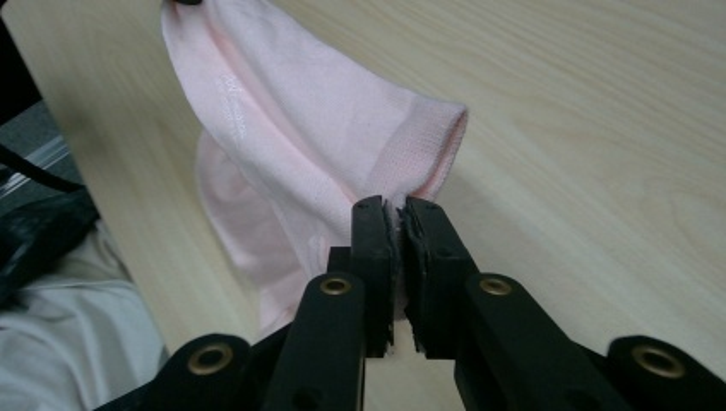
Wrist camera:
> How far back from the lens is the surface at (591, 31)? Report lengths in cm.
about 24.9cm
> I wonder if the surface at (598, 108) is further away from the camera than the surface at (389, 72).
no
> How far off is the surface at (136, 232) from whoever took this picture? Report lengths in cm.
about 24.5cm
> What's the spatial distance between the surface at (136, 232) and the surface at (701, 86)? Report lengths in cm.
about 36.1cm
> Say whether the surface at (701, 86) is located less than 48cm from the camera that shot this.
yes
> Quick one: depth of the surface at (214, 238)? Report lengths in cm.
about 23.2cm
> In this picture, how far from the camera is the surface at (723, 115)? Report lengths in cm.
about 20.8cm
